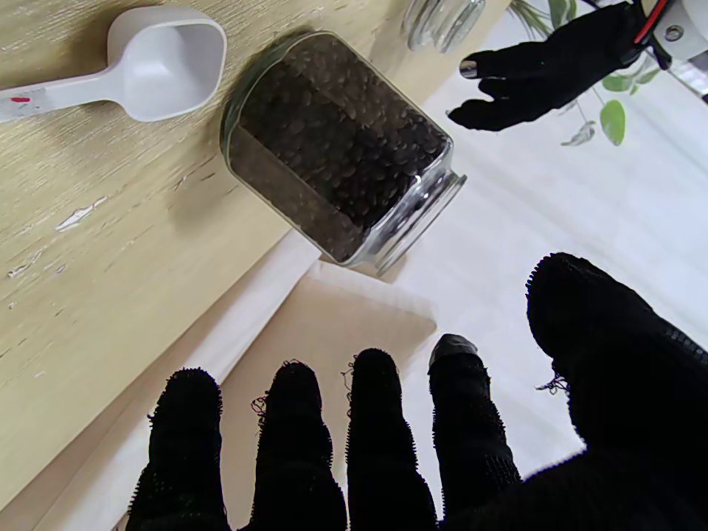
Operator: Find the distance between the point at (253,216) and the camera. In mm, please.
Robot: 452 mm
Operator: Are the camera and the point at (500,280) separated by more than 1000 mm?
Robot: no
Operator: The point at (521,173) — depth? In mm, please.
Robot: 787 mm
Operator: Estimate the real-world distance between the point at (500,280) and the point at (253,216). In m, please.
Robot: 0.435 m
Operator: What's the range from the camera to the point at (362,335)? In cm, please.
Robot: 59.8 cm
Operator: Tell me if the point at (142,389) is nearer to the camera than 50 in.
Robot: yes
